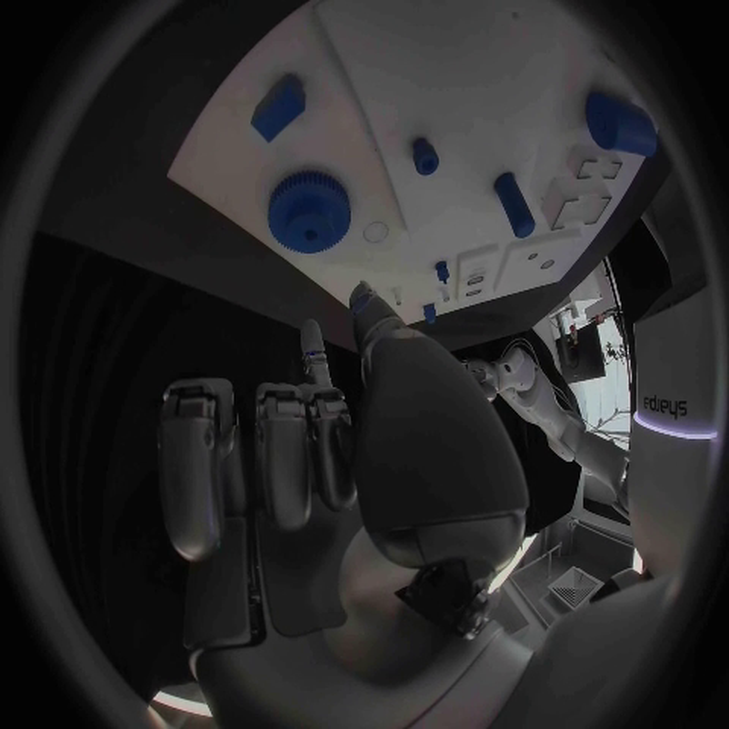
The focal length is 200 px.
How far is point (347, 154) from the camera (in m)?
0.102
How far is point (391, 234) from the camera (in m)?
0.173
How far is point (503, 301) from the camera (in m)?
0.347
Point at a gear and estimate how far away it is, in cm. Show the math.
Pixel: (312, 207)
Endpoints: (309, 170), (309, 252)
Size in pixels = 252 - 170 = 82 px
Physical size ≈ 5.1 cm
Distance = focal length * physical size / size in pixels = 200 * 5.1 / 82 = 12.4 cm
